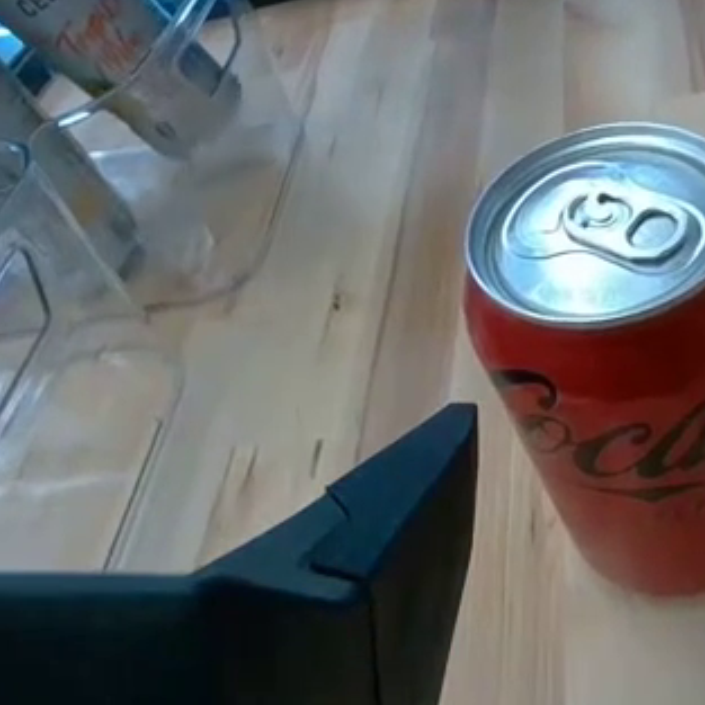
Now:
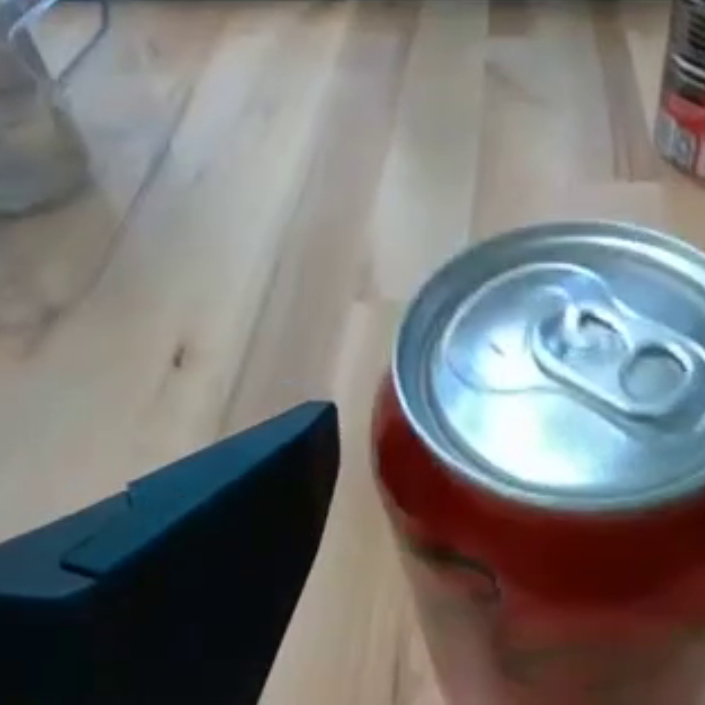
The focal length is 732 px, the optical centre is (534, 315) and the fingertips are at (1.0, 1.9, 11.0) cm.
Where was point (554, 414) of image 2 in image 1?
[583, 267]
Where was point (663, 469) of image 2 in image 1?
[662, 292]
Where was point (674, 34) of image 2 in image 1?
out of view
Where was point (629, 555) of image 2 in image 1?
[646, 354]
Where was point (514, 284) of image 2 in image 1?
[551, 183]
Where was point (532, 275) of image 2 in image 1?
[565, 174]
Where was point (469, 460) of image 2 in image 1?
[522, 305]
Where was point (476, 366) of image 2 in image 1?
[525, 242]
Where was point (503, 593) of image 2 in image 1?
[560, 397]
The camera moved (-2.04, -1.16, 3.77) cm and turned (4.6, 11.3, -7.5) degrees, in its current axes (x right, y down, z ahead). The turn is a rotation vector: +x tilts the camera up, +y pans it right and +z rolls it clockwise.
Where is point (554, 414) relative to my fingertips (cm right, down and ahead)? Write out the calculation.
In image 1: (583, 267)
Lens distortion: small
Corrected for the turn = (583, 267) rotated by (-4.6, -11.3, 7.5) degrees = (440, 323)
Parallax in x = 440 − 554 = -114 px
Pixels from centre = 440 − 534 = -94 px
Depth = (focal length × move right − pixels from centre × move ahead) / parallax = (732 × (-2.04) − (-94) × 3.77) / (-114) = (-1493.28 − (-354.38)) / (-114) = -1138.9 / (-114) = 10.0 cm
Right of the camera = (x − centre x) × depth / focal length = (554 − 534) × 10.0 / 732 = 0.3 cm
Down from the camera = (y − centre y) × depth / focal length = (414 − 315) × 10.0 / 732 = 1.4 cm
Offset = (right, down, depth) − fingertips = (0.3, 1.4, 10.0) − (1.0, 1.9, 11.0) = (-0.7, -0.5, -1.0) cm
Between the fingers? yes
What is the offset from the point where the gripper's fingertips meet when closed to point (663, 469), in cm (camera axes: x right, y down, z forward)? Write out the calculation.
In image 1: (662, 292)
Lens distortion: small
Corrected for the turn = (662, 292) rotated by (-4.6, -11.3, 7.5) degrees = (515, 358)
Parallax in x = 515 − 663 = -148 px
Pixels from centre = 515 − 534 = -19 px
Depth = (focal length × move right − pixels from centre × move ahead) / parallax = (732 × (-2.04) − (-19) × 3.77) / (-148) = (-1493.28 − (-71.63)) / (-148) = -1421.65 / (-148) = 9.6 cm
Right of the camera = (x − centre x) × depth / focal length = (663 − 534) × 9.6 / 732 = 1.7 cm
Down from the camera = (y − centre y) × depth / focal length = (469 − 315) × 9.6 / 732 = 2.0 cm
Offset = (right, down, depth) − fingertips = (1.7, 2.0, 9.6) − (1.0, 1.9, 11.0) = (0.7, 0.1, -1.4) cm
Between the fingers? yes
